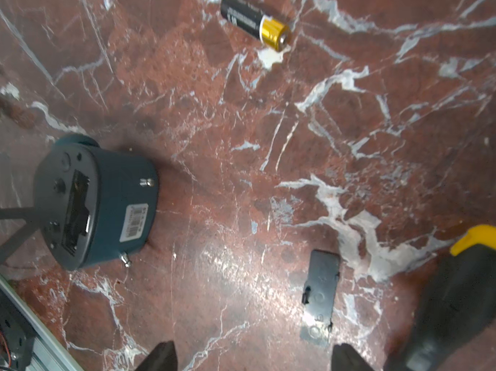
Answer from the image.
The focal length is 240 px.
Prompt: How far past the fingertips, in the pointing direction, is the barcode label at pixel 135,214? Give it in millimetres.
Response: 108

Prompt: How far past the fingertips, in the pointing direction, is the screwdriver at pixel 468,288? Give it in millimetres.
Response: 19

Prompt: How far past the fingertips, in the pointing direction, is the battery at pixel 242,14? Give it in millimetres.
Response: 125

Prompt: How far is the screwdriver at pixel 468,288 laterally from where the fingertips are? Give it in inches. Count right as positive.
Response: +3.7

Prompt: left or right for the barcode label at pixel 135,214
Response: left

